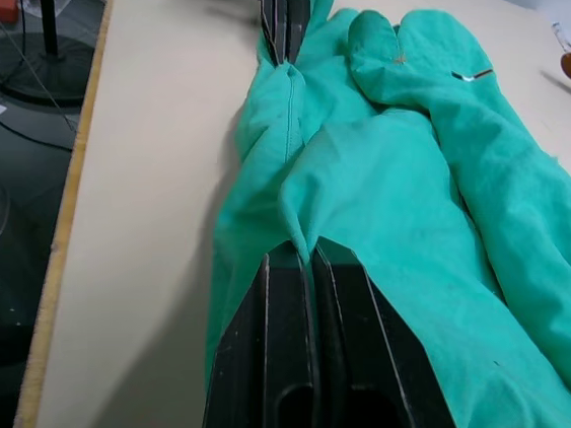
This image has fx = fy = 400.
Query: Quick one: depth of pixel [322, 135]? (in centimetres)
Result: Depth: 15.2 cm.
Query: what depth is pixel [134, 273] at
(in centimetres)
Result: The depth is 14.5 cm.
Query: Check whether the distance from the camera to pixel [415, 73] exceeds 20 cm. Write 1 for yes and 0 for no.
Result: 1
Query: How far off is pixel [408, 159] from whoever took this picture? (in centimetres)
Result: About 18.7 cm from the camera.
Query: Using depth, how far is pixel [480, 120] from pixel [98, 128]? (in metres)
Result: That's roughly 0.199 m.
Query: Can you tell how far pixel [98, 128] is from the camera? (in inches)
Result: I'd estimate 7.5 in.
